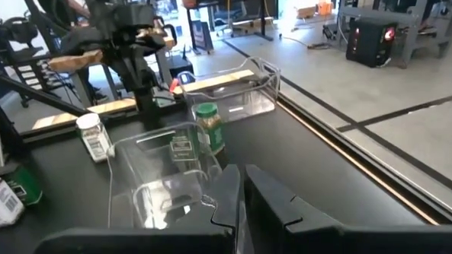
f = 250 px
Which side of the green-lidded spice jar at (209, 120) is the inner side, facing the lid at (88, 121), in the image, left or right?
Left
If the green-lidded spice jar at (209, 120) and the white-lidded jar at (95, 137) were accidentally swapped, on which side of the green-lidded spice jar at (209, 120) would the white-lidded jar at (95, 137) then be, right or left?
Right
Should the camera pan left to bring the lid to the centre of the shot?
Yes
